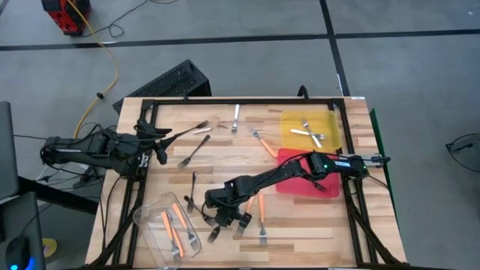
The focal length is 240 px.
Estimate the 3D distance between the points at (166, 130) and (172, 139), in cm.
4.4
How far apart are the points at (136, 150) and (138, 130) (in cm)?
6.4
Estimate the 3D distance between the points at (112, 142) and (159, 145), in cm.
15.2
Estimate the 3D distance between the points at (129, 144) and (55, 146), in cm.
27.3
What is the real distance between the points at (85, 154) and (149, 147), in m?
0.274
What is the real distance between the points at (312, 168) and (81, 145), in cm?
71.7
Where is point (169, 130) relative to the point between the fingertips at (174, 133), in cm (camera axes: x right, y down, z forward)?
-1.6, -0.8, -0.3
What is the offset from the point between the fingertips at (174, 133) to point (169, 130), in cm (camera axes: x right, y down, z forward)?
-1.7, -1.1, -0.8
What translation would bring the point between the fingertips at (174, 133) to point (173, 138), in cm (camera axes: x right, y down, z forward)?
0.4, 1.9, -2.4
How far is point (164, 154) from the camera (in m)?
0.777
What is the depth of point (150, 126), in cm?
76.9
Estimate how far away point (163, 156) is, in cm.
77.2
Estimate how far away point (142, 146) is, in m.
0.774
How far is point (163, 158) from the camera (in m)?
0.775
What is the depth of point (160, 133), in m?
0.858
